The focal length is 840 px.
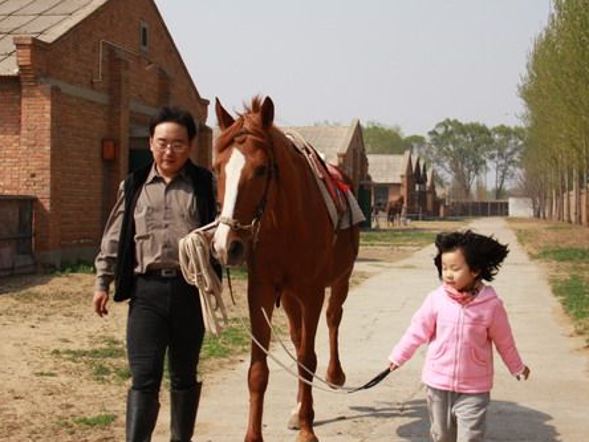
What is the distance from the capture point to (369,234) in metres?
41.9

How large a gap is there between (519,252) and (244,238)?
2443 cm

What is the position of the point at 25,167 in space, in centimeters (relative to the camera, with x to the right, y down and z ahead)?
(-564, -111, 1751)

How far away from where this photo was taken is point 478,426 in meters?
4.33

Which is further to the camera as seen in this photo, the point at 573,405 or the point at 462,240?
the point at 573,405

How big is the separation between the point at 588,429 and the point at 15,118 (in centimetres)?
1460

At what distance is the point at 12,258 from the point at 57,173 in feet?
7.03

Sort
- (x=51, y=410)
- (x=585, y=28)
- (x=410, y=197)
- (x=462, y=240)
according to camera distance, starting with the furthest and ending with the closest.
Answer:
(x=410, y=197) → (x=585, y=28) → (x=51, y=410) → (x=462, y=240)

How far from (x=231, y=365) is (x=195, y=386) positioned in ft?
11.4

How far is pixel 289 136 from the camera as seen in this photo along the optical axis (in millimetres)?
5940

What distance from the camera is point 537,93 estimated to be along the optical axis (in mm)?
53838

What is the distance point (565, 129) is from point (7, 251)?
120ft

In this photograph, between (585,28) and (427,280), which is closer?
(427,280)

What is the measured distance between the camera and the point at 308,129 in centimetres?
5336

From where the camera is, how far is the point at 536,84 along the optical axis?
175 feet

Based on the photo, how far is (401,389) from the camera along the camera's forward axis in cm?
746

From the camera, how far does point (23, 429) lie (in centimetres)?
601

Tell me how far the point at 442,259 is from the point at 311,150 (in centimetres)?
188

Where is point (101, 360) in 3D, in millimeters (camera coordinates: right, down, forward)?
(-1984, 1430, 8645)

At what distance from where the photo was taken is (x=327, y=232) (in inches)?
221

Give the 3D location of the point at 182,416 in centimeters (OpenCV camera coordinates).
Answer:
(-66, 115, 497)

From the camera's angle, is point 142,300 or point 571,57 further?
point 571,57

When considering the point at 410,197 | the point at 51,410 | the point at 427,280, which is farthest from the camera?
the point at 410,197
